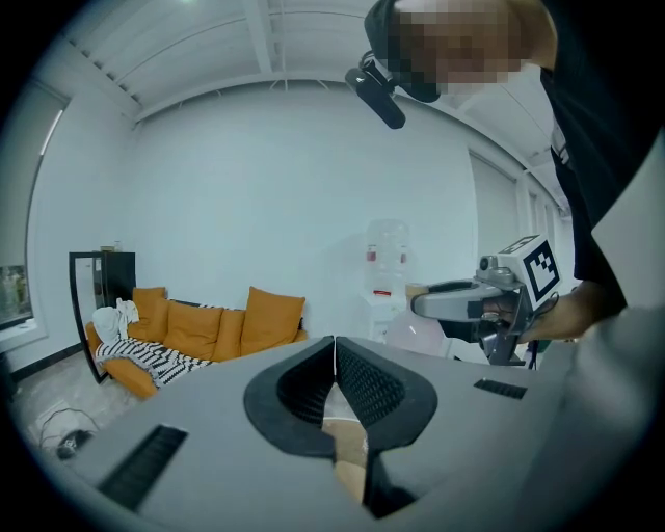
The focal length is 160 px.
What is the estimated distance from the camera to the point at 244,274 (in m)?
1.141

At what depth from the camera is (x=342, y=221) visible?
3.946 ft

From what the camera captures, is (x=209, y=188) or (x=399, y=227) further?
(x=209, y=188)

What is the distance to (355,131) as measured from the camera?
1184 mm

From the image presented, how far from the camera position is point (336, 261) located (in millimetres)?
1207

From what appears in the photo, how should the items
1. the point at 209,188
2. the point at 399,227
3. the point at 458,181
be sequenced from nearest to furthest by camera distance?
the point at 399,227 → the point at 209,188 → the point at 458,181

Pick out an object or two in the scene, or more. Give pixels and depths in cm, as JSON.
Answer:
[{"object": "white wall", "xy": [260, 197], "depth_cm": 113.4}, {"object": "orange sofa", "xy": [224, 326], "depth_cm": 93.6}]

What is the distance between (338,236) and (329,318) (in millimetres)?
663

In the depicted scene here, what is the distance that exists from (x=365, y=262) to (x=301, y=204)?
0.662m

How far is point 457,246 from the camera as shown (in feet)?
4.342

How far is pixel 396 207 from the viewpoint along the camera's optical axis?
48.93 inches

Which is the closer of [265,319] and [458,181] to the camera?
[265,319]

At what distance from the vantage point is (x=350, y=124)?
1.176m

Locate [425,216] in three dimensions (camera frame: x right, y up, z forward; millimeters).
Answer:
(836, 407, 1274)

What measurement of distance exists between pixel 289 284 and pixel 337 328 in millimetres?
536

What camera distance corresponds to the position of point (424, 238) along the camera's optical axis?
1.279m

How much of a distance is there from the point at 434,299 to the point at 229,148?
69.94 inches

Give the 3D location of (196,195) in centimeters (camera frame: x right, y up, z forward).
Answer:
(-122.2, 58.6, 106.8)
